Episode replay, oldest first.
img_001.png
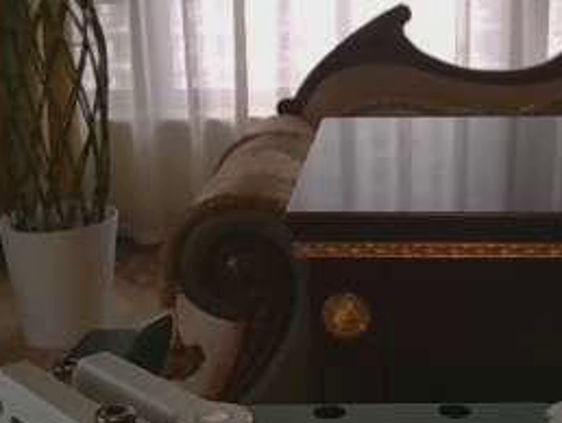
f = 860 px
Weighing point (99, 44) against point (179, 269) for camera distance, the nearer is point (179, 269).
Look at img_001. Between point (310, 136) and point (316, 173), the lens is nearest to point (316, 173).
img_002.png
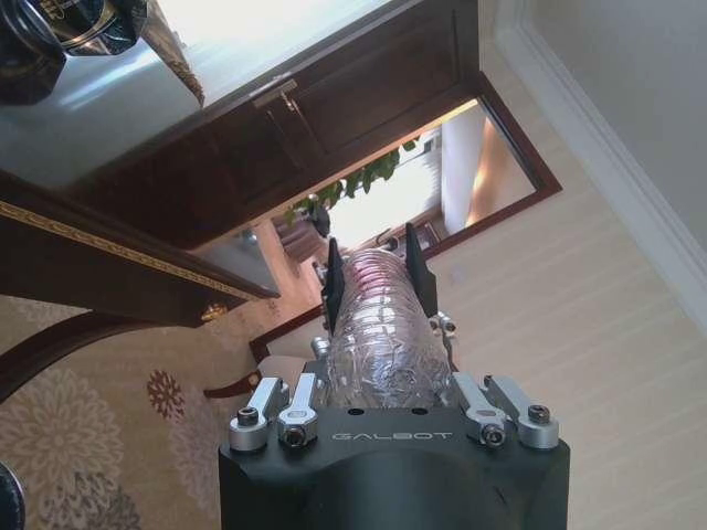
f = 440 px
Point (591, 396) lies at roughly 2.2 m from the camera.
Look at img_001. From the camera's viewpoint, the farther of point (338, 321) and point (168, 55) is point (168, 55).
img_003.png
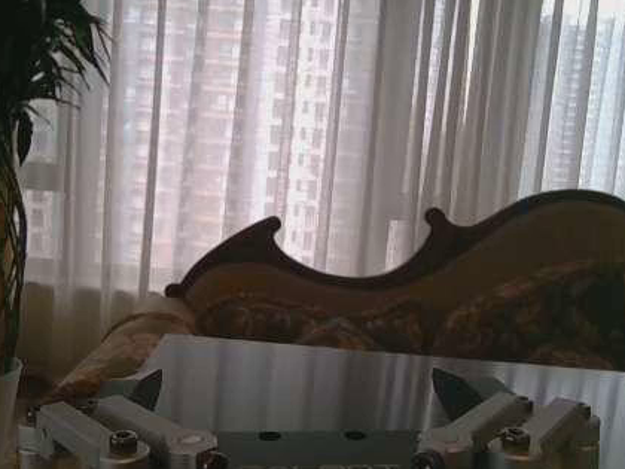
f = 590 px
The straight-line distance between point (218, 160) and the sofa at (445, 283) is 1.1 m.
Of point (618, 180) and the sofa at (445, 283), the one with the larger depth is point (618, 180).
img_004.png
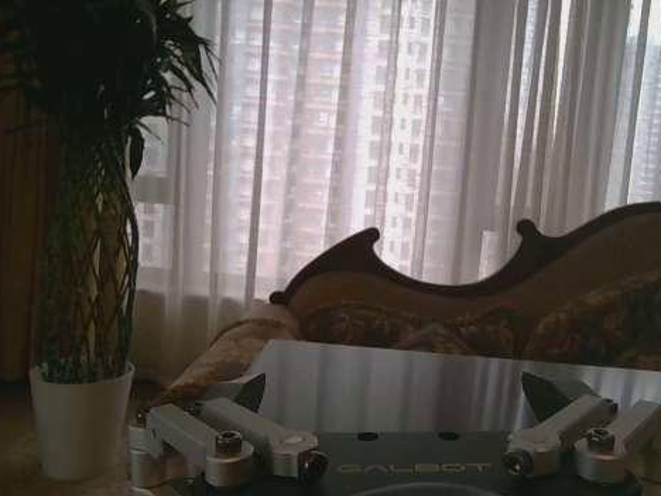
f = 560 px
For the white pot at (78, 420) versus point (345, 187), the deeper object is point (345, 187).
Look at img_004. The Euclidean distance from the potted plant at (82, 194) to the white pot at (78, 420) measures 0.7 m.
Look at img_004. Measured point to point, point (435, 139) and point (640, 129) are 0.9 m apart.
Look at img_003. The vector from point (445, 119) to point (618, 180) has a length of 0.8 m.
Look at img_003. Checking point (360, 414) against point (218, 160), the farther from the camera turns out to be point (218, 160).
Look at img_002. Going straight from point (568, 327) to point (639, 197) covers 0.8 m.
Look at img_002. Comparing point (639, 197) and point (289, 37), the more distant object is point (639, 197).
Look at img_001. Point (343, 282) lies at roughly 0.8 m from the camera.
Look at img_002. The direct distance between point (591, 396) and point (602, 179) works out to 1.2 m.
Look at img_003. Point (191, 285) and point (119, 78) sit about 1.1 m from each other.
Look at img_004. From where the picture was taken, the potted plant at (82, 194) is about 1.9 m away.
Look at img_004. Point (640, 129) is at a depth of 2.5 m.
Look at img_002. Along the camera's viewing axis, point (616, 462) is 2.2 m out.
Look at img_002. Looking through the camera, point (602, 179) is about 2.4 m away.
